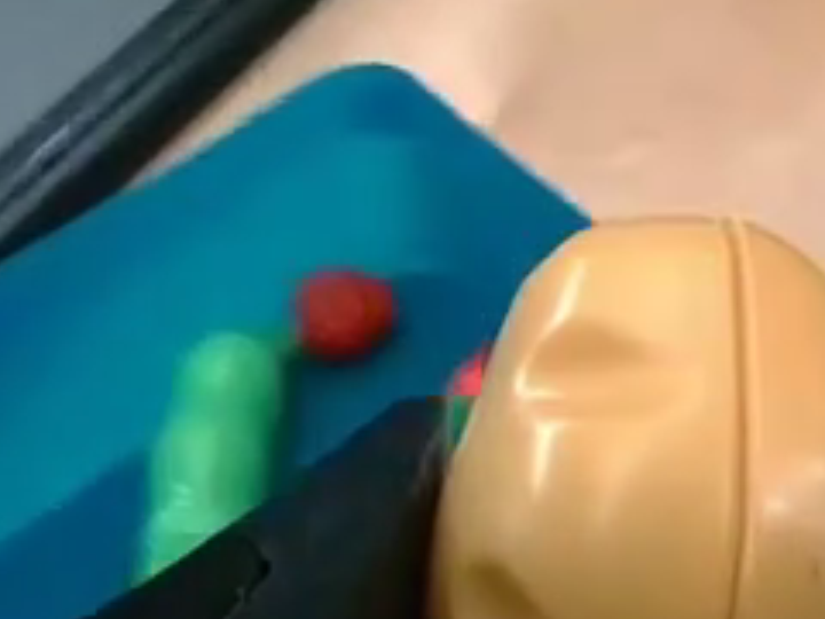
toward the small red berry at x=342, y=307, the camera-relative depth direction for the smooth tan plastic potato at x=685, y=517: farther
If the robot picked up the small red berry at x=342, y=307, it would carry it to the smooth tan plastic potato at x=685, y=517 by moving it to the right in the frame.
